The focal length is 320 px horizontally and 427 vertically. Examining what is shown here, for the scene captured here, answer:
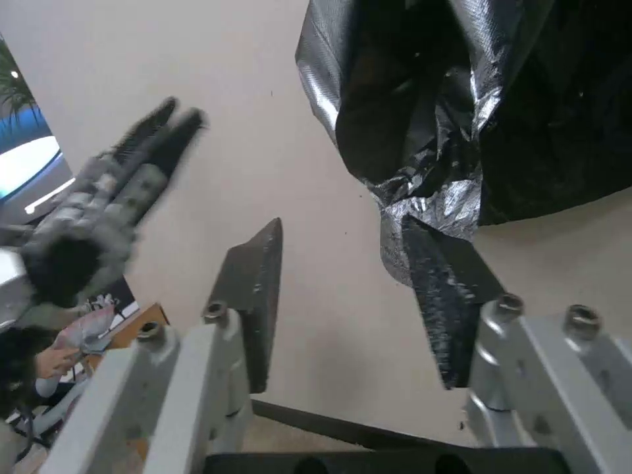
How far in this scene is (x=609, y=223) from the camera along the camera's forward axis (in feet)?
1.14

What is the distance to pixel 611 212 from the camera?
343 mm

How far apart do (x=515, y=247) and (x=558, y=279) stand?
0.06 meters

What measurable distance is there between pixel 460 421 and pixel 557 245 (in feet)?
1.01

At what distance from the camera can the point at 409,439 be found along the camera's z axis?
0.67 m

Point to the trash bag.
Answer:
[461, 99]

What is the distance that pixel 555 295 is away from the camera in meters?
0.41

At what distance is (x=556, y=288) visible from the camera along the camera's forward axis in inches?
15.85

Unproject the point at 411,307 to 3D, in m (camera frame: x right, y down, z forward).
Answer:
(0.166, 0.094, 0.560)

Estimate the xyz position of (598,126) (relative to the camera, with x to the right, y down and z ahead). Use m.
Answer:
(0.261, -0.076, 0.293)

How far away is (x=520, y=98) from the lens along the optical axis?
1.014 ft

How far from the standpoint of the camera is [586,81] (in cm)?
28.6

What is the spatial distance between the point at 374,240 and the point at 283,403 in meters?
0.61

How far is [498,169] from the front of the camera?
13.60 inches
